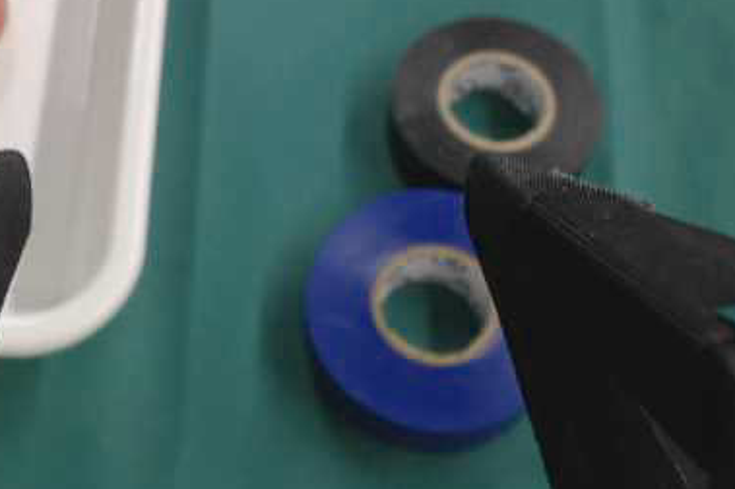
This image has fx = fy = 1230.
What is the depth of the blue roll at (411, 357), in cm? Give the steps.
Real size ≈ 7.3 cm
Edges: (367, 205), (438, 447)
Size in the image = √((438 - 367)² + (447 - 205)²) = 252 px
Depth = focal length · real size / size in the image = 1230 · 7.3 / 252 = 35.6 cm
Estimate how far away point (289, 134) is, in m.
0.405
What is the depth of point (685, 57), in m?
0.424
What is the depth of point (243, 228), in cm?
38.8
